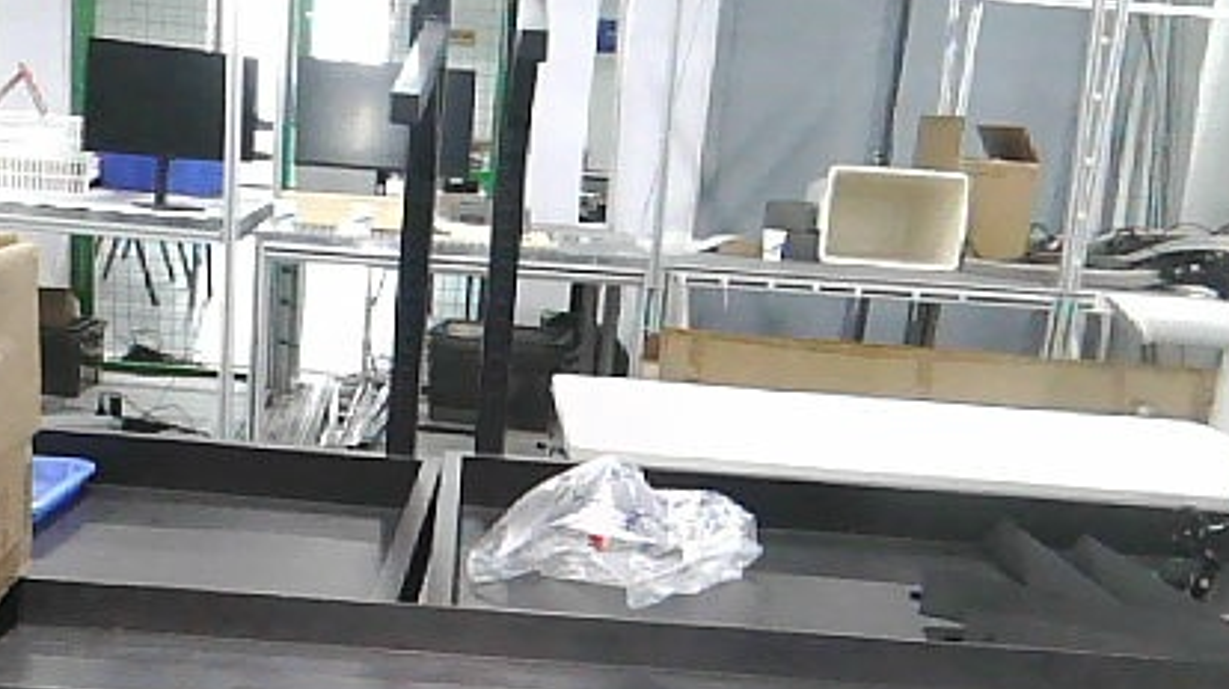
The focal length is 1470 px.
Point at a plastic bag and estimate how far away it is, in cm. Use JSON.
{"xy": [595, 527], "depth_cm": 161.4}
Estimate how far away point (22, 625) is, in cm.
110.5
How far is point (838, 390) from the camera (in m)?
3.58
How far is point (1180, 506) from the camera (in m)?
1.86
